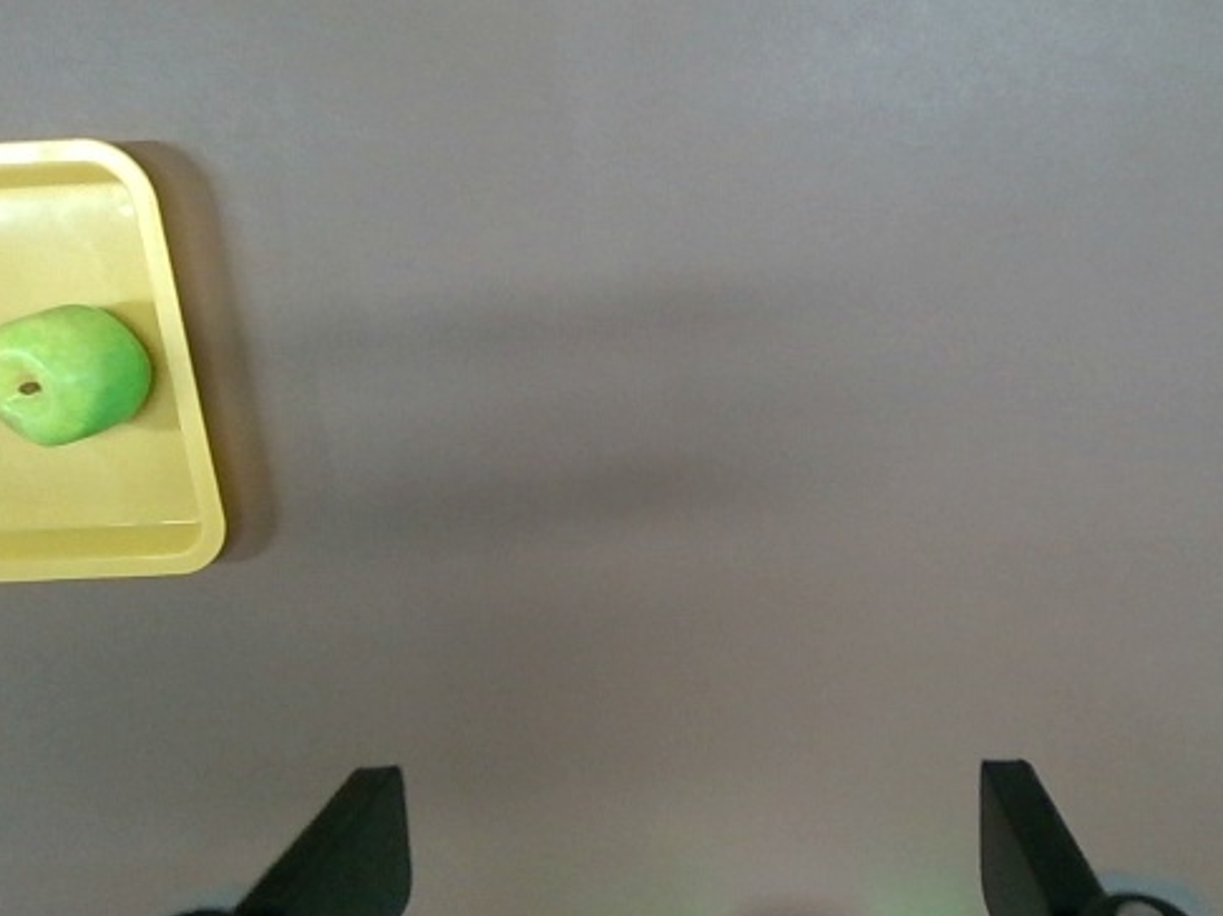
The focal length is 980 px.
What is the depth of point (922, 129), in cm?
55.0
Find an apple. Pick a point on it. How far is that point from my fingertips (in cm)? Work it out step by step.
Where the fingertips would meet: pixel (693, 781), depth ≈ 16.4 cm
Apple: pixel (61, 373), depth ≈ 53.2 cm
Forward = object depth - fingertip depth = 53.2 - 16.4 = 36.8 cm
Right of the fingertips ≈ -37.4 cm
Down from the fingertips ≈ -8.9 cm
Straight-line distance = √(forward² + right² + down²) = √(36.8² + (-37.4)² + (-8.9)²) = 53.2 cm
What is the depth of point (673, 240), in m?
0.572
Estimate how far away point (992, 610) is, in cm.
63.1
